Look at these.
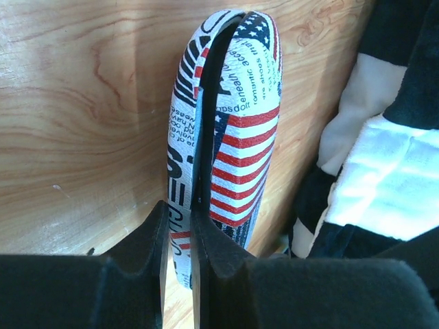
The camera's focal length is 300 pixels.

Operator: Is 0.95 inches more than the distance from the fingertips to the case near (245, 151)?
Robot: No
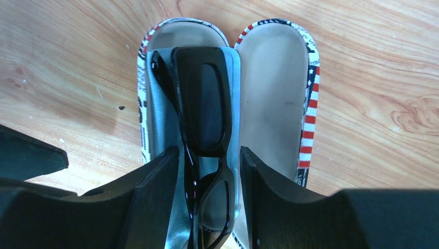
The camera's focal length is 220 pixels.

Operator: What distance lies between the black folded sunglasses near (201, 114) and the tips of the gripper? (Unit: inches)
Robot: 1.3 inches
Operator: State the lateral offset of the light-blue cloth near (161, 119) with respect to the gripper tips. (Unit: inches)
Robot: 1.0 inches to the left
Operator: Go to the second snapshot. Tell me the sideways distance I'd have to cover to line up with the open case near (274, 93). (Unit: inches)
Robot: 1.6 inches to the right
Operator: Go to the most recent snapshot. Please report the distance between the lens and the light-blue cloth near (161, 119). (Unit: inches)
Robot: 4.9 inches
